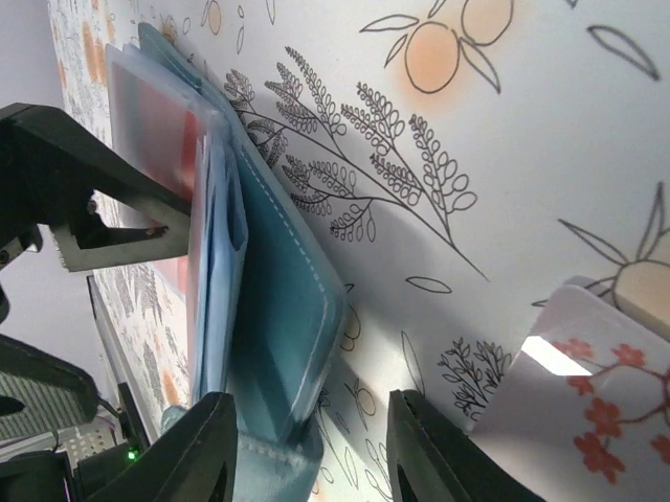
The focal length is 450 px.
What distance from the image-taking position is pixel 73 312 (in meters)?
0.672

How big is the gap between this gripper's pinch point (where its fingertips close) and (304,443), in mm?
33

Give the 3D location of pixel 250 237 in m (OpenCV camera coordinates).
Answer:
(-0.024, -0.004, 0.126)

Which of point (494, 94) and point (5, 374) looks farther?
point (5, 374)

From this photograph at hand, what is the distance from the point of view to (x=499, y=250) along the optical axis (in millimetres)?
70

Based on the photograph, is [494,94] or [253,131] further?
[253,131]

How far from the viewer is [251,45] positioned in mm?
119

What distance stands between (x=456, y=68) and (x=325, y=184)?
4.2 centimetres

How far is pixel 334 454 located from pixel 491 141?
98 mm

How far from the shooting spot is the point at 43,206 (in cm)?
16.9

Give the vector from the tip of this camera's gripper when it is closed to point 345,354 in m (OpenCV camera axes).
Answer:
(0.006, -0.009, 0.017)

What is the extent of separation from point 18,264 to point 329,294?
0.653 m

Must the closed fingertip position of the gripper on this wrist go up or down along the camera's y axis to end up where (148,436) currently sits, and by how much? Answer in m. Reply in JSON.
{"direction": "down", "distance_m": 0.160}

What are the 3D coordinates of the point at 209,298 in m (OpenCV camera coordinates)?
(-0.035, 0.013, 0.122)

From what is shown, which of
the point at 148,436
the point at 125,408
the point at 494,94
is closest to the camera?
the point at 494,94

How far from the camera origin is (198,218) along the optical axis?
132mm

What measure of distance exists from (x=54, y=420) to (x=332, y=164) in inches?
3.65

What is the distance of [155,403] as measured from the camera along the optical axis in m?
0.381

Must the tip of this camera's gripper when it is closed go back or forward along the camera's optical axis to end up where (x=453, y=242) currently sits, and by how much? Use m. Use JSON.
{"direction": "back", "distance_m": 0.018}

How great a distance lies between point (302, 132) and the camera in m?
0.108

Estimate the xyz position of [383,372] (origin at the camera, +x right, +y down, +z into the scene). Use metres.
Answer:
(0.011, 0.027, 0.101)

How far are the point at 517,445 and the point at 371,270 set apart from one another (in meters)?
0.042

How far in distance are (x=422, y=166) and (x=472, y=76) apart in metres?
0.017

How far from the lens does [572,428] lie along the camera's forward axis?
0.066 metres

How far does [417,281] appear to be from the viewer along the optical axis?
0.086 meters

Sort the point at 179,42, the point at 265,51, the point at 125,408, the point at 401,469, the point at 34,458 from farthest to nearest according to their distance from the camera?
the point at 125,408
the point at 34,458
the point at 179,42
the point at 265,51
the point at 401,469

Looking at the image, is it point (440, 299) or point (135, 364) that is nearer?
point (440, 299)
